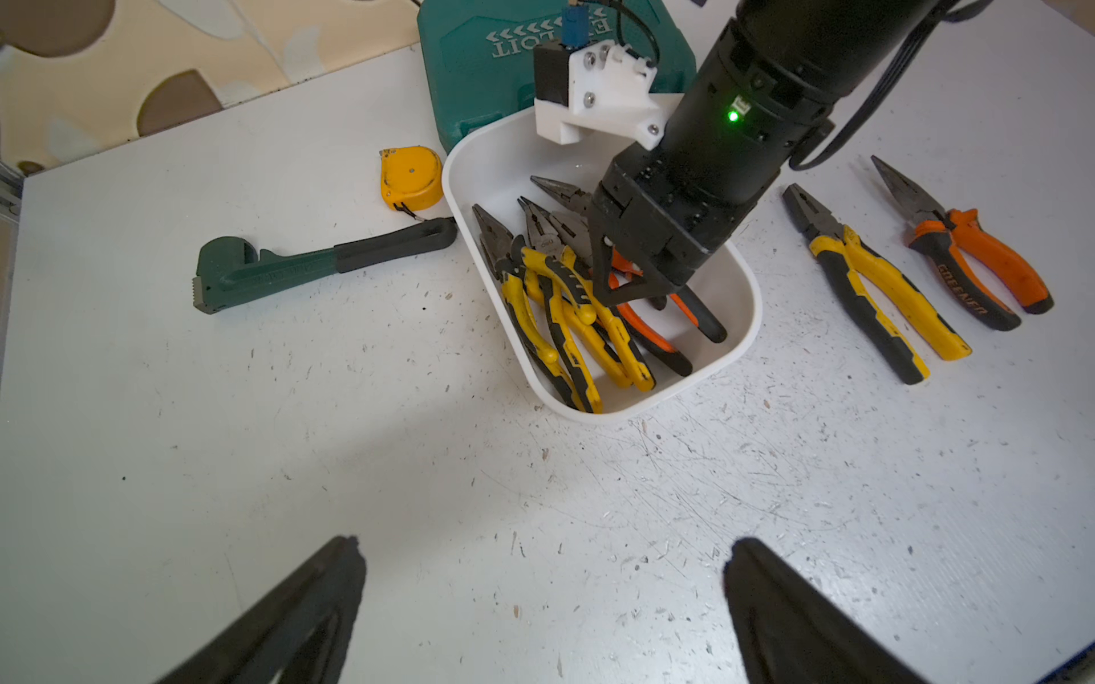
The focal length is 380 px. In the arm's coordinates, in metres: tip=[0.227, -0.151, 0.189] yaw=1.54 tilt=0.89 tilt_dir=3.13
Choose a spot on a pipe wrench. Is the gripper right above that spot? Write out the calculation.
Pipe wrench: pixel (284, 263)
Spot straight below the gripper: (554, 535)
Offset right in the picture ≈ -0.232 m
Offset up in the picture ≈ 0.201 m
Picture right, in the arm's axes = (cos(yaw), sin(yaw)) = (cos(1.54), sin(1.54)) = (0.031, 1.000)
Picture up, in the arm's axes = (-sin(yaw), cos(yaw)) = (-1.000, 0.031)
Move = offset right * picture right + offset up * picture up = -0.232 * (0.031, 1.000) + 0.201 * (-1.000, 0.031) = (-0.208, -0.226) m
Target = tip + move = (0.227, -0.151) + (-0.208, -0.226) = (0.019, -0.377) m
Distance to move = sqrt((-0.208)^2 + (-0.226)^2) = 0.307 m
Lined up (within 0.02 m)? 0.307 >= 0.02, so no
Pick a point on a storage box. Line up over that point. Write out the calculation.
Storage box: pixel (740, 284)
Spot straight below the gripper: (554, 535)
Offset right in the picture ≈ 0.128 m
Offset up in the picture ≈ 0.143 m
Picture right, in the arm's axes = (cos(yaw), sin(yaw)) = (cos(1.54), sin(1.54)) = (0.031, 1.000)
Picture up, in the arm's axes = (-sin(yaw), cos(yaw)) = (-1.000, 0.031)
Move = offset right * picture right + offset up * picture up = 0.128 * (0.031, 1.000) + 0.143 * (-1.000, 0.031) = (-0.139, 0.132) m
Target = tip + move = (0.227, -0.151) + (-0.139, 0.132) = (0.088, -0.019) m
Distance to move = sqrt((-0.139)^2 + 0.132^2) = 0.192 m
Lined up before the move (within 0.02 m)? 0.192 >= 0.02, so no
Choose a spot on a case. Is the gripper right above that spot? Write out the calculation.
Case: pixel (474, 77)
Spot straight below the gripper: (554, 535)
Offset right in the picture ≈ -0.068 m
Offset up in the picture ≈ 0.356 m
Picture right, in the arm's axes = (cos(yaw), sin(yaw)) = (cos(1.54), sin(1.54)) = (0.031, 1.000)
Picture up, in the arm's axes = (-sin(yaw), cos(yaw)) = (-1.000, 0.031)
Move = offset right * picture right + offset up * picture up = -0.068 * (0.031, 1.000) + 0.356 * (-1.000, 0.031) = (-0.358, -0.057) m
Target = tip + move = (0.227, -0.151) + (-0.358, -0.057) = (-0.131, -0.208) m
Distance to move = sqrt((-0.358)^2 + (-0.057)^2) = 0.363 m
Lined up (within 0.02 m)? 0.363 >= 0.02, so no
